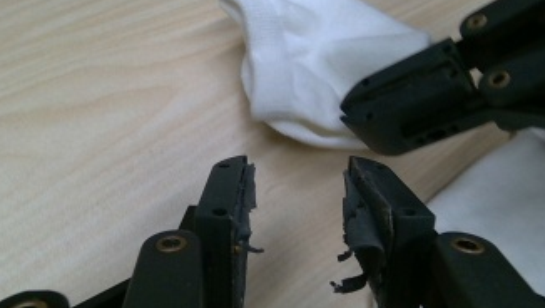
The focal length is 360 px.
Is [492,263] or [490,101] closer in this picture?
[492,263]

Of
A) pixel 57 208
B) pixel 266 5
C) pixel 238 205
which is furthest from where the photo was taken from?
pixel 266 5

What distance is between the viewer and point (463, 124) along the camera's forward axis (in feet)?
0.353

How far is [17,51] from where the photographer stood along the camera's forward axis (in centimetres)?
14.7

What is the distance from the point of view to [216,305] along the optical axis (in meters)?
0.072

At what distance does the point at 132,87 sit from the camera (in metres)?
0.149

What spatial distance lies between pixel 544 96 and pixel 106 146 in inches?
5.40

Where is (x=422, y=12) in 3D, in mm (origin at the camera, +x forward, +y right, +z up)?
(211, 86, 81)

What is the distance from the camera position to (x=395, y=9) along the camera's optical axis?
0.209 m

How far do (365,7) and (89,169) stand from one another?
0.445 feet

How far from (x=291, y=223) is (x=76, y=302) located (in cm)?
7.4

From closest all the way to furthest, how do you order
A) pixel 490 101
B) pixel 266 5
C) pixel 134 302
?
pixel 134 302, pixel 490 101, pixel 266 5

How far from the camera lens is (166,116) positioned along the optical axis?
5.70 inches

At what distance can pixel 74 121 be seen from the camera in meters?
0.136

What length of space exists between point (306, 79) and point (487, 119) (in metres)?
0.063

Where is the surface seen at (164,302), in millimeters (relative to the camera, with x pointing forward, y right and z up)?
(54, -16, -23)

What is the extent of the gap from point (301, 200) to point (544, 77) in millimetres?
81

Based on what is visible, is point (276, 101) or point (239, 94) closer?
point (276, 101)

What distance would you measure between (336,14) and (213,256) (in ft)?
0.418

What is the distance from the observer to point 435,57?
111mm

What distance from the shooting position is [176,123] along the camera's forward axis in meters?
0.144

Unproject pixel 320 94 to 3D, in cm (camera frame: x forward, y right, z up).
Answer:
(13.8, 1.8, 2.2)
